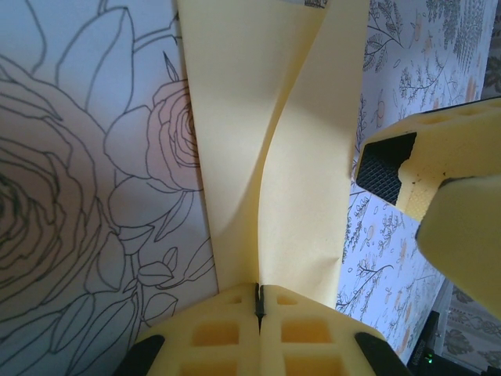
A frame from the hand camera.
Is the paper plane at x=305, y=156 less than 8 cm from the gripper's fingertips? Yes or no?
Yes
